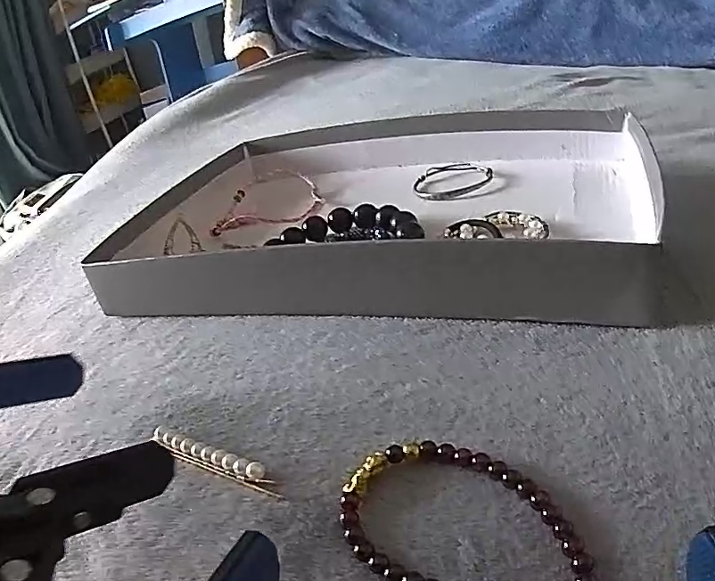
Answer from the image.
1. the spot at pixel (497, 102) or the spot at pixel (702, 491) nearer to camera
the spot at pixel (702, 491)
2. From where the camera sits, does the spot at pixel (464, 79) lie nearer than the spot at pixel (119, 33)?
yes
3. Guess how far the spot at pixel (190, 121) is from the lens.
738 millimetres
4. What distance is the spot at pixel (412, 548) from the camera at?
134 millimetres
